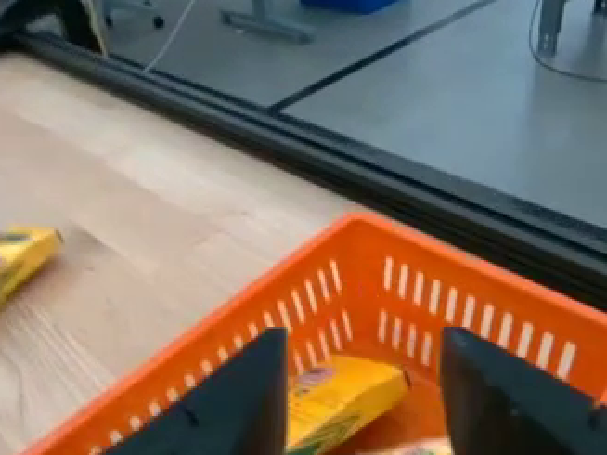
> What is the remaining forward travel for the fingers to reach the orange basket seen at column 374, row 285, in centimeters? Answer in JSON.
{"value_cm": 12}
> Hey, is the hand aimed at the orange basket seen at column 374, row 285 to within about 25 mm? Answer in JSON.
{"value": false}
